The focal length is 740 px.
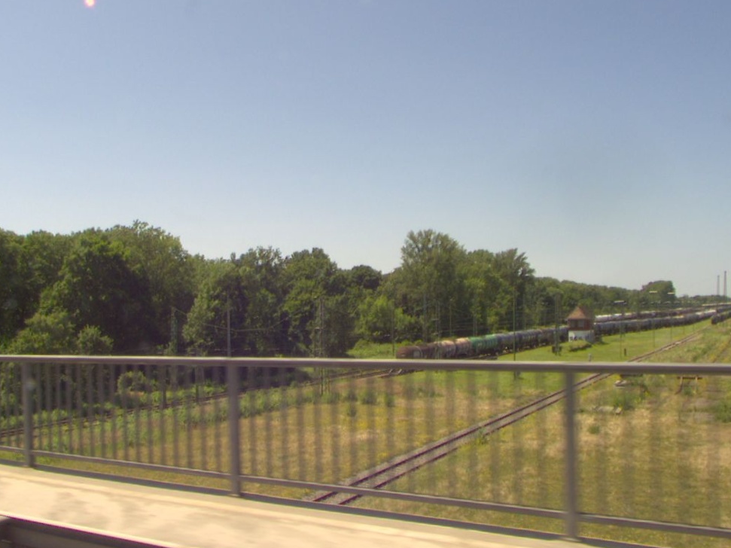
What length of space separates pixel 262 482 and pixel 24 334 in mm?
45085

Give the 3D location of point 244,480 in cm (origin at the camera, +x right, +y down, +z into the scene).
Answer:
(-702, 1148, 4154)

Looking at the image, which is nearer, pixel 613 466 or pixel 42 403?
pixel 42 403

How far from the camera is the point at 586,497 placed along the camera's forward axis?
129 feet

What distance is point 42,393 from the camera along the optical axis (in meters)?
6.37

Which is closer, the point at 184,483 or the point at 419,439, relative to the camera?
the point at 184,483

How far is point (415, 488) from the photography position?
40.5m

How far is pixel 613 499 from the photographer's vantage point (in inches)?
1519

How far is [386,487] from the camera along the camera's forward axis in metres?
41.3

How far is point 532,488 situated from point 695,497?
782 cm

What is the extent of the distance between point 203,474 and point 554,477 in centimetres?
2065

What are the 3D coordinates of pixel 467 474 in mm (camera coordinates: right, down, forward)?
(5834, 11274, 43673)

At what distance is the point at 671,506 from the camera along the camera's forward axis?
3738 cm

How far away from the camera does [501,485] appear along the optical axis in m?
41.0

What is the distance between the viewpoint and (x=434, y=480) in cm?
4297

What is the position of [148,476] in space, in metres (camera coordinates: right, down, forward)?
(-13.34, 11.91, 43.39)

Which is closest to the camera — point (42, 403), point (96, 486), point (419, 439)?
point (42, 403)

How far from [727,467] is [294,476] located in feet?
84.7

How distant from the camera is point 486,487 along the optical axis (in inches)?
1585

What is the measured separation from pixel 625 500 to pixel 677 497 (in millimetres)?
2821

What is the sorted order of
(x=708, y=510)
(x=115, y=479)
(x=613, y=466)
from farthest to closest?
(x=613, y=466), (x=115, y=479), (x=708, y=510)

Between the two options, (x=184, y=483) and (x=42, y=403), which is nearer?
(x=42, y=403)

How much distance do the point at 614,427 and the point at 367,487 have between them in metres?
26.9
